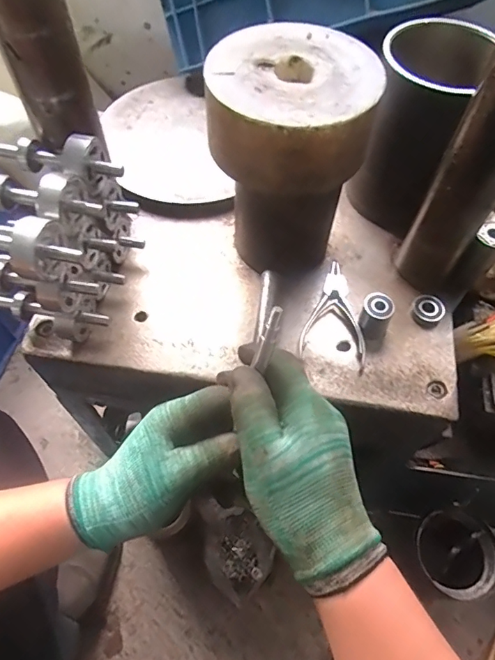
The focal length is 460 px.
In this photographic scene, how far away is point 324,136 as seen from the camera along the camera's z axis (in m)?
0.35

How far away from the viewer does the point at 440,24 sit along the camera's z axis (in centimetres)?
47.9

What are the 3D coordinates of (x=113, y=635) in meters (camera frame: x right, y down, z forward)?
(-0.213, 0.483, 0.725)

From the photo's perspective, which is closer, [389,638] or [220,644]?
[389,638]

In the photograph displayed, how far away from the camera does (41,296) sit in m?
0.41

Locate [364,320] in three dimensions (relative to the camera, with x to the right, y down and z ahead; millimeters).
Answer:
(125, -10, 491)

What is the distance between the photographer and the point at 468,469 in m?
0.61

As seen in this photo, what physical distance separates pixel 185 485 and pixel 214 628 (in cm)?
54.8

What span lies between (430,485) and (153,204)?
25.20 inches

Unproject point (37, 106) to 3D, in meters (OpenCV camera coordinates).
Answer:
(-0.188, -0.199, 0.408)

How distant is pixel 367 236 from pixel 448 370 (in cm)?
19.5

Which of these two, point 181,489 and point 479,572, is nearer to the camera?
point 181,489

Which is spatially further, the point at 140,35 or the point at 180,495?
the point at 140,35

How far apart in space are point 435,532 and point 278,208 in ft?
1.84

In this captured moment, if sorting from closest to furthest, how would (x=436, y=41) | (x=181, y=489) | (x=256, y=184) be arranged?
(x=181, y=489) → (x=256, y=184) → (x=436, y=41)

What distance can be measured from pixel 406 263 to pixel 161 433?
0.35m

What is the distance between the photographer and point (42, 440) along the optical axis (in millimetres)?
867

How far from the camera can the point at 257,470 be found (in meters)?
0.28

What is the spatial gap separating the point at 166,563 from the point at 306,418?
623 mm

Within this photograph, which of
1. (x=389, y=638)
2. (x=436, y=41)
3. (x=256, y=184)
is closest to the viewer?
(x=389, y=638)

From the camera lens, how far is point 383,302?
1.560 feet

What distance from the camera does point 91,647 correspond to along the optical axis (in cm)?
69.6

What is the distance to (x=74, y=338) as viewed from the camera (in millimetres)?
468
